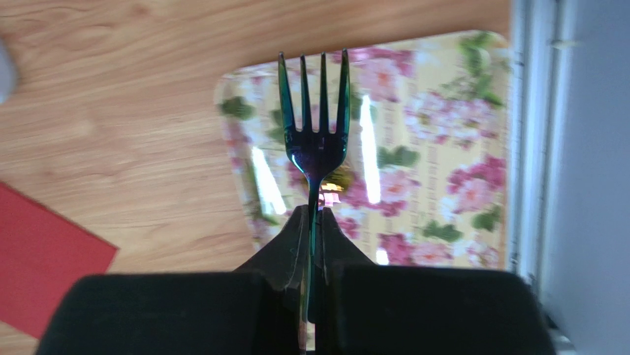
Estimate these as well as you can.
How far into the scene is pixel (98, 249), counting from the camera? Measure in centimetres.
33.2 centimetres
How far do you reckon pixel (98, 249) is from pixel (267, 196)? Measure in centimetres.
20.0 centimetres
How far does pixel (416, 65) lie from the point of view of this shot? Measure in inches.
9.2 inches
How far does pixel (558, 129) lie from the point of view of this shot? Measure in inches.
10.2 inches
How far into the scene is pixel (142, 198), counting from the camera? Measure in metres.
0.304 metres
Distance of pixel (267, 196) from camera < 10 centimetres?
No
